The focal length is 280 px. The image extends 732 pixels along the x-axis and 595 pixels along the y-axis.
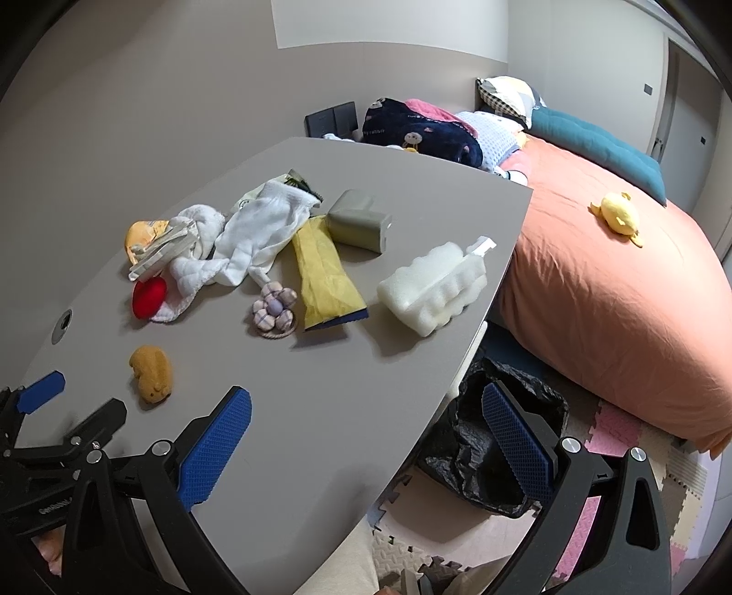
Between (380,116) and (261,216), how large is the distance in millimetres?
526

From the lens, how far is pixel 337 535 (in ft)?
0.405

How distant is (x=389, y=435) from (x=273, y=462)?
76 millimetres

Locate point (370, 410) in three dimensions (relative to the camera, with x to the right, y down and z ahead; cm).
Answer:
(0.3, 6.5, 17.2)

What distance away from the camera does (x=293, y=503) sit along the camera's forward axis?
136 millimetres

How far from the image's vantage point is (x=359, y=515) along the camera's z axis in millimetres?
131

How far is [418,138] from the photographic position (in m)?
0.547

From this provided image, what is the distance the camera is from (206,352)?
205 mm

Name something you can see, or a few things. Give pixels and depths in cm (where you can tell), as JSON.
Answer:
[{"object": "long yellow wrapper", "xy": [325, 274], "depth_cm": 21.6}, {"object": "black-lined trash bin", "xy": [474, 442], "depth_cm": 63.5}, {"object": "bed", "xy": [617, 298]}, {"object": "grey block", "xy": [359, 227], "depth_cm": 24.5}, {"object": "white foam bottle", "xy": [435, 286], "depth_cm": 19.3}]

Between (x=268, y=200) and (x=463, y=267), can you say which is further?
(x=268, y=200)

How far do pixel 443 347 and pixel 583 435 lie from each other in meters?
1.020

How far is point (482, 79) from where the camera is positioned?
46.69 inches

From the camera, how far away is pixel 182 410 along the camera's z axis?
0.569ft

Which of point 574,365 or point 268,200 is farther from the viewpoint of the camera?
point 574,365

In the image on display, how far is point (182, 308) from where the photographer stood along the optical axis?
8.62 inches

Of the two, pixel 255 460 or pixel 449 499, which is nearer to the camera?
pixel 255 460

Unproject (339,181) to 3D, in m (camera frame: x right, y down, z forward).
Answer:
(-0.037, -0.177, 0.364)

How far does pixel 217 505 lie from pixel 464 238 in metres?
0.315
